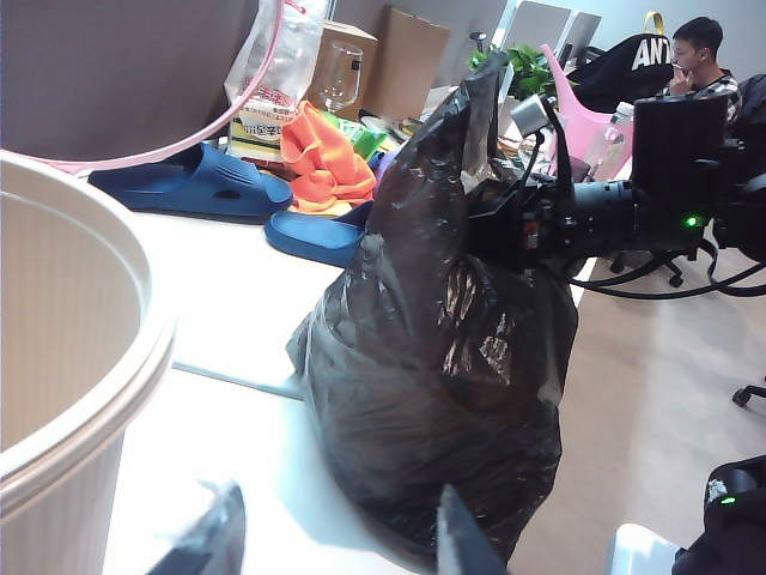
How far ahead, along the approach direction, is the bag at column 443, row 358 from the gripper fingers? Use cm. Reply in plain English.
The fingertips would come level with the bag at column 443, row 358 after a forward move of 23.1 cm.
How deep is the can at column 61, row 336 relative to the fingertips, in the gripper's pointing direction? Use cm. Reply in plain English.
The gripper's remaining advance to be level with the can at column 61, row 336 is 19.9 cm.
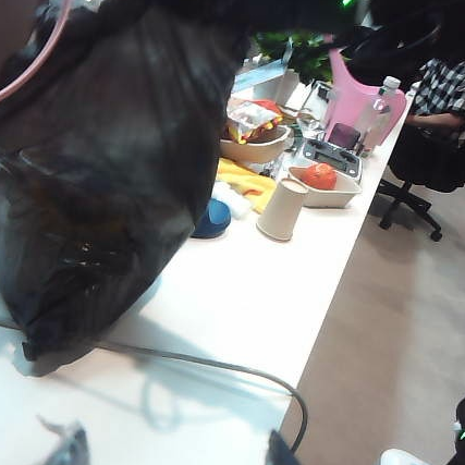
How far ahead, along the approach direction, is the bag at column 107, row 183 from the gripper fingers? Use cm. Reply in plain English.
The fingertips would come level with the bag at column 107, row 183 after a forward move of 36.1 cm.
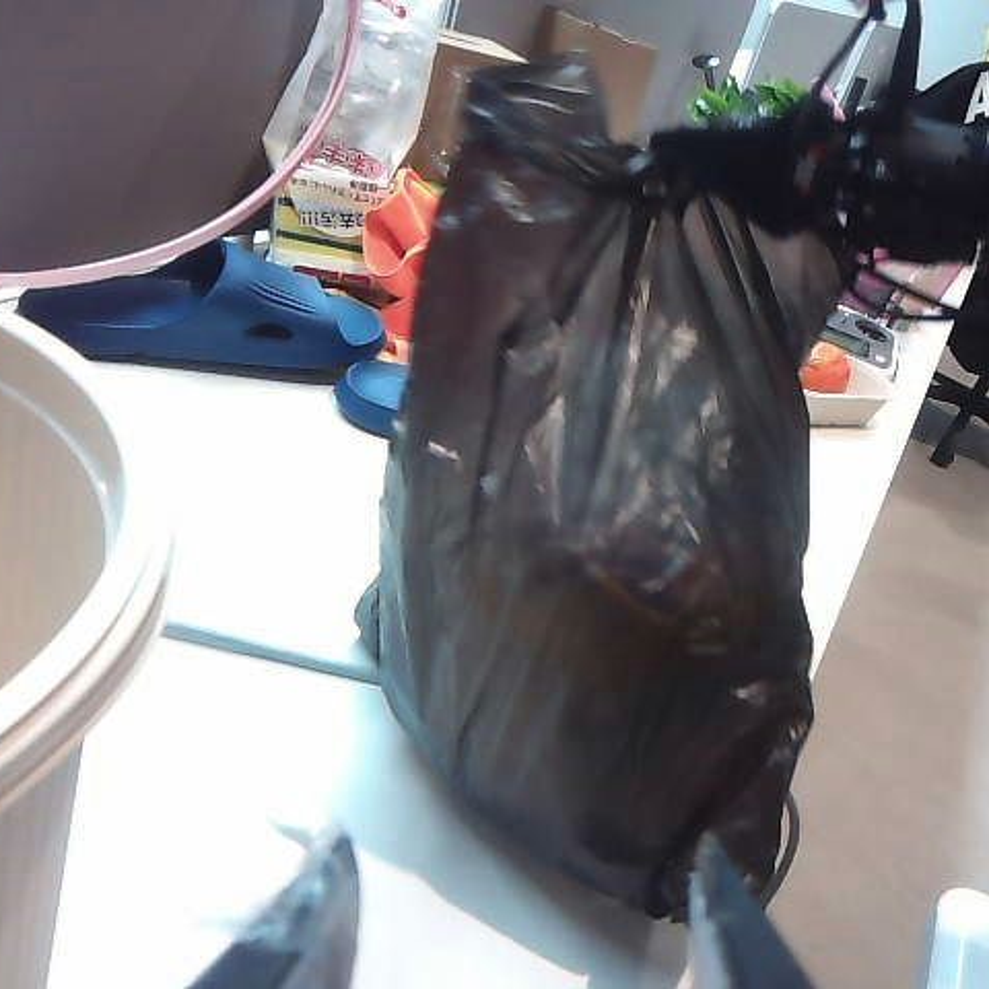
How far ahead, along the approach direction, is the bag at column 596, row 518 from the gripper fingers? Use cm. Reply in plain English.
The fingertips would come level with the bag at column 596, row 518 after a forward move of 26.3 cm.
